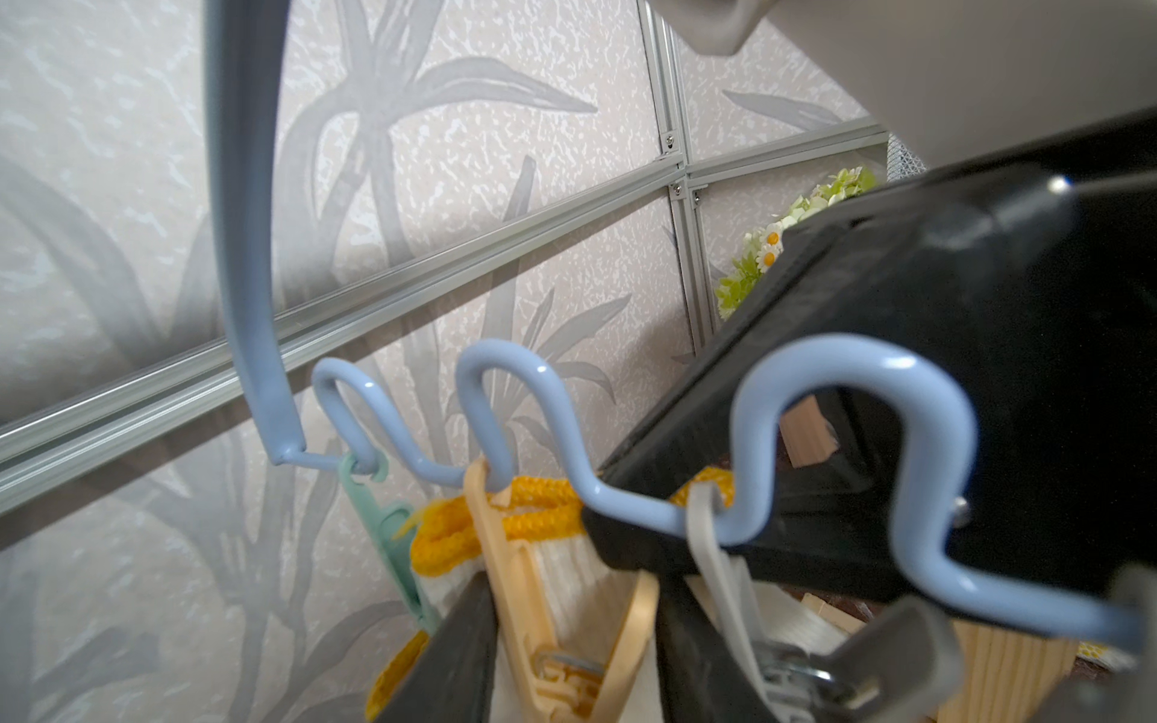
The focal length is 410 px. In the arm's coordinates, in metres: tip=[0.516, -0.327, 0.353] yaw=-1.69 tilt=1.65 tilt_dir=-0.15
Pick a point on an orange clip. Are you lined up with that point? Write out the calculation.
Orange clip: at (568, 688)
Spot straight below the gripper: (576, 589)
Offset right in the picture ~ -0.004 m
Offset up in the picture ~ -0.015 m
Picture right, in the arm's axes = (cos(yaw), sin(yaw)) = (cos(-1.69), sin(-1.69)) = (-0.119, -0.993)
Picture up, in the arm's axes = (-sin(yaw), cos(yaw)) = (0.993, -0.119)
Move = offset right * picture right + offset up * picture up = -0.004 * (-0.119, -0.993) + (-0.015) * (0.993, -0.119) = (-0.014, 0.006) m
Target = tip + move = (0.516, -0.327) + (-0.014, 0.006) = (0.502, -0.321) m
Length of the move = sqrt((-0.014)**2 + 0.006**2) = 0.015 m
Lined up (within 0.02 m)? 0.015 < 0.02, so yes
